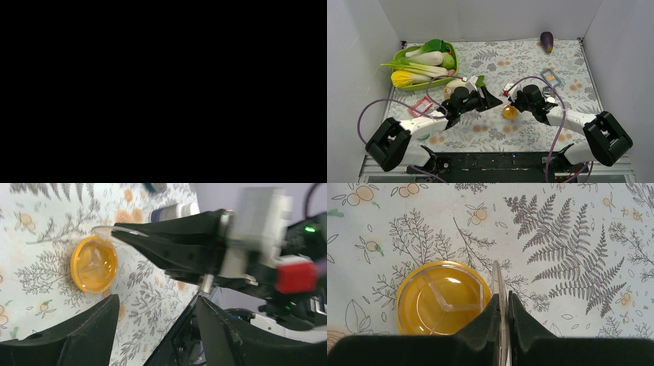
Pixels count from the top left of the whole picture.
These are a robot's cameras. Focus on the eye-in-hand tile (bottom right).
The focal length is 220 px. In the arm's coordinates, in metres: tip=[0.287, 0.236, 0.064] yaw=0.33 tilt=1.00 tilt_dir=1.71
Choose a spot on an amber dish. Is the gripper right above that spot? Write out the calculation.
Amber dish: pixel (442, 301)
Spot straight below the gripper: (490, 296)
Gap right in the picture ≈ -0.041 m
Gap up in the picture ≈ -0.004 m
Picture right, in the arm's axes = (cos(yaw), sin(yaw)) = (cos(0.33), sin(0.33)) = (0.946, 0.324)
Picture up, in the arm's axes = (-sin(yaw), cos(yaw)) = (-0.324, 0.946)
Move = gap right × picture right + gap up × picture up = -0.041 × (0.946, 0.324) + (-0.004) × (-0.324, 0.946) = (-0.037, -0.017) m
New position = tip + move = (0.287, 0.236) + (-0.037, -0.017) = (0.250, 0.219) m
Distance to move = √((-0.037)² + (-0.017)²) = 0.041 m
Lined up (within 0.02 m)? 0.041 ≥ 0.02, so no
